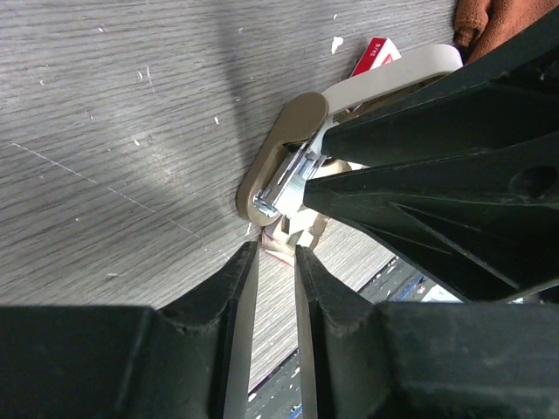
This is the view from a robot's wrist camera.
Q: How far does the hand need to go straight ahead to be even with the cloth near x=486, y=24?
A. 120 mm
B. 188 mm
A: B.
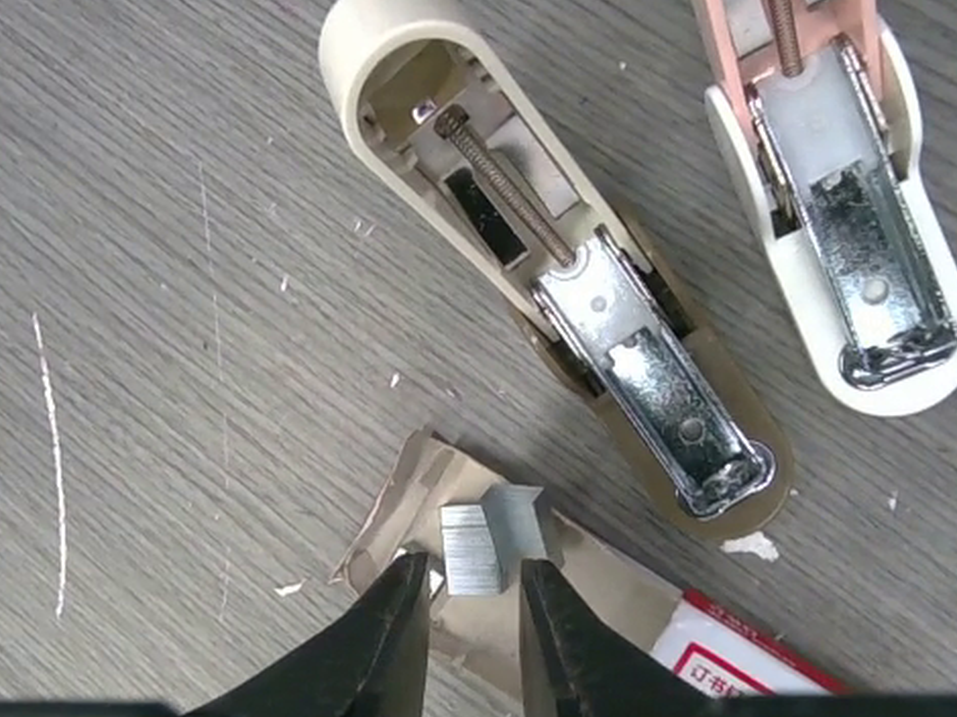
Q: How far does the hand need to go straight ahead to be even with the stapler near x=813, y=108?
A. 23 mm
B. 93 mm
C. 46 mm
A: C.
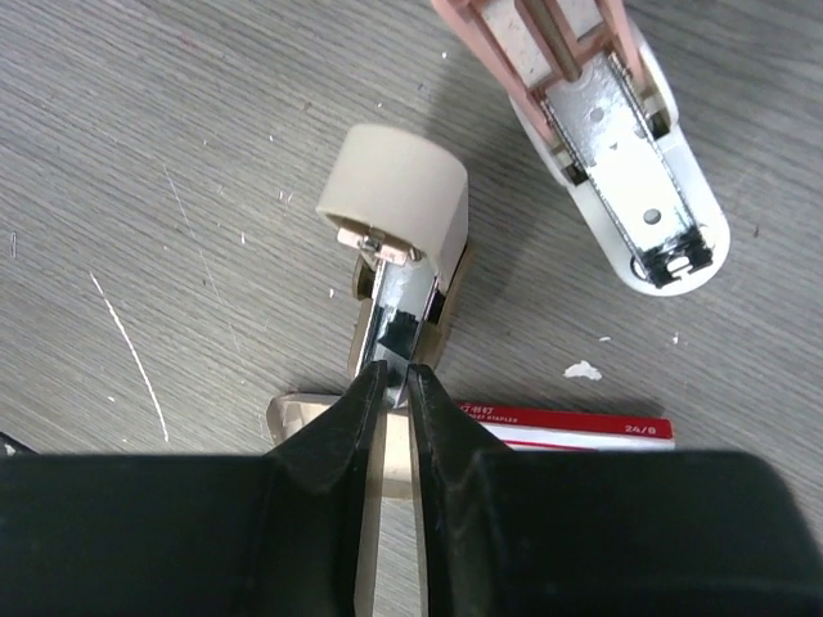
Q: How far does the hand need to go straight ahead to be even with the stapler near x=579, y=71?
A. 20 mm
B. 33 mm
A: A.
